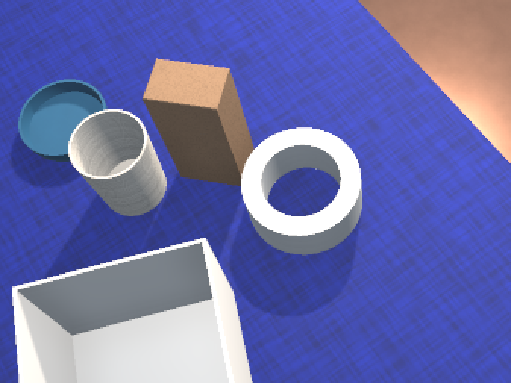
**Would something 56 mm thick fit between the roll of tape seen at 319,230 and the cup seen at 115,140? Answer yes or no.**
yes

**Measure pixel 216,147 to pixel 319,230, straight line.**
around 123 mm

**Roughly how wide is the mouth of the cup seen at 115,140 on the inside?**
around 68 mm

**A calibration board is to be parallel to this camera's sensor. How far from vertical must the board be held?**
around 63 deg

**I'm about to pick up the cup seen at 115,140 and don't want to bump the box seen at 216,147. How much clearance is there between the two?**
around 11 mm

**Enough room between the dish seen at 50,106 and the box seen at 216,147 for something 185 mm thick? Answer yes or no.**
no

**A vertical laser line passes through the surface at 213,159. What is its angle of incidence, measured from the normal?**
around 90 deg

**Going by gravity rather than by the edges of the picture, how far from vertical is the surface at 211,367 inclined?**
around 90 deg

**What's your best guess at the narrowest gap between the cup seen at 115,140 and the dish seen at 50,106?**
around 29 mm

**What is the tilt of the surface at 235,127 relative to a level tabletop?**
around 90 deg

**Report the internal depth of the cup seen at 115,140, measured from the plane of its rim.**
around 88 mm

